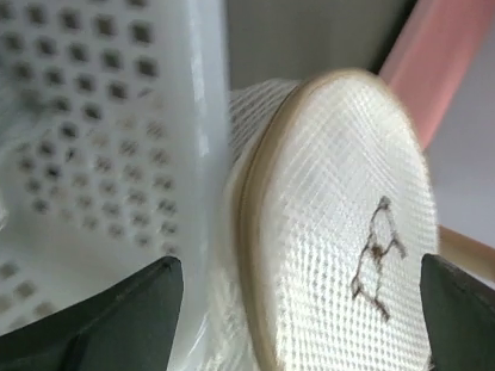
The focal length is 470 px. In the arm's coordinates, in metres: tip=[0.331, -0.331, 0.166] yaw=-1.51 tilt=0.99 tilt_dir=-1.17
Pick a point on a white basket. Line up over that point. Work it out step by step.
White basket: at (100, 11)
Where the gripper would land: (249, 243)
Offset right in the picture ≈ -0.009 m
Offset up in the picture ≈ 0.072 m
Picture right, in the arm's axes = (cos(yaw), sin(yaw)) = (cos(-1.51), sin(-1.51)) = (0.061, -0.998)
Picture up, in the arm's axes = (-sin(yaw), cos(yaw)) = (0.998, 0.061)
Move = offset right * picture right + offset up * picture up = -0.009 * (0.061, -0.998) + 0.072 * (0.998, 0.061) = (0.071, 0.013) m
New position = tip + move = (0.331, -0.331) + (0.071, 0.013) = (0.402, -0.318) m
Distance to move = sqrt(0.071^2 + 0.013^2) = 0.072 m
Lined up before moving (within 0.02 m)? 0.072 >= 0.02, so no
